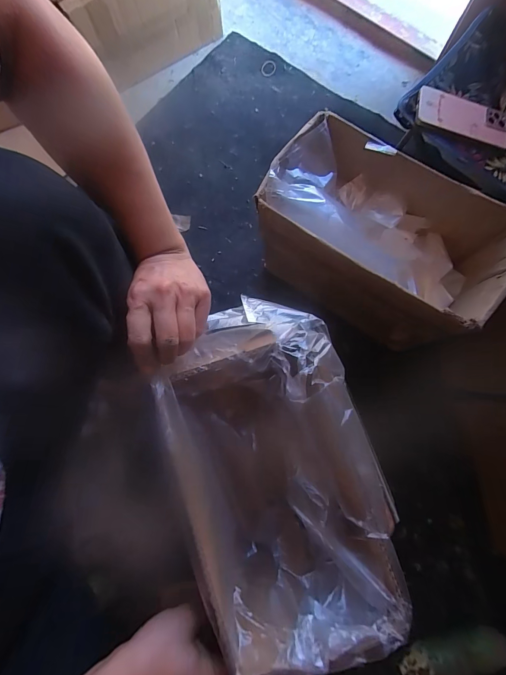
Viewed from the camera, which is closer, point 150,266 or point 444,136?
point 150,266

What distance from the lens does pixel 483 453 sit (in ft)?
1.874

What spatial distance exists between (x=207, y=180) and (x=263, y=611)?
2.432ft

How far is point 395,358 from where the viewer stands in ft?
2.095

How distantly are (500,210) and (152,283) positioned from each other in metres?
0.465

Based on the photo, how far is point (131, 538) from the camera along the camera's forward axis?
39.6cm

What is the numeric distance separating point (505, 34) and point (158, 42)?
67.6 centimetres

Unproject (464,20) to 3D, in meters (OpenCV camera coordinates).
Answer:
(0.380, -0.572, 0.540)

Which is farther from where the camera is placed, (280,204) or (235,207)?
(235,207)

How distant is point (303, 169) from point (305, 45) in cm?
53.9

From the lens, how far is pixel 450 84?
522 millimetres

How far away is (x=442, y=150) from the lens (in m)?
0.490

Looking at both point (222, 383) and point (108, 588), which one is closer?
point (222, 383)

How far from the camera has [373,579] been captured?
0.901 feet

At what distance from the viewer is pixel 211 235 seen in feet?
2.298

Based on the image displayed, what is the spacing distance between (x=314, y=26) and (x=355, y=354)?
0.806 metres

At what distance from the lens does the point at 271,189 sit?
42.8cm

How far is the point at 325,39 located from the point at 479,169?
1.808 ft

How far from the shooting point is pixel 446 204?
46.3 centimetres

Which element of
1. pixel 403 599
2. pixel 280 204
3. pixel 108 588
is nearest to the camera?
pixel 403 599

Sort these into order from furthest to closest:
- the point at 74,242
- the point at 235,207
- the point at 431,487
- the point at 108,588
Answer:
the point at 235,207 > the point at 431,487 > the point at 108,588 > the point at 74,242

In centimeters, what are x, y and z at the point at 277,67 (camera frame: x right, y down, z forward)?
(5.9, -66.0, 74.4)

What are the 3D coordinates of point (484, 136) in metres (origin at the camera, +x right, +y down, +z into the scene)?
(0.370, -0.323, 0.493)
